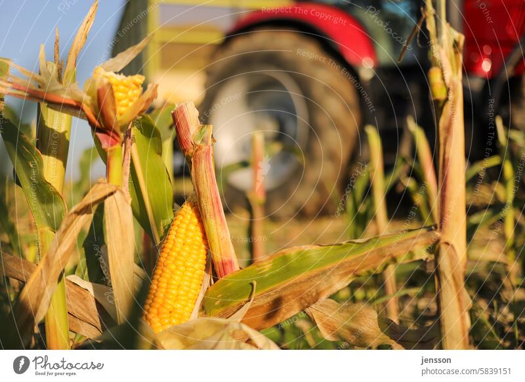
Q: The green corn leaf at (305, 276) — depth? [m] Tell me briefly.
A: Maybe 1.069 metres.
Q: How far does the camera sit from the corn cob at (178, 270)? [m] Tell me briefly.
A: Around 1.033 metres.
Q: Please report the distance between the lens and the corn stalk at (54, 175). [m] Tell me briefly.
A: Looks like 1.052 metres.
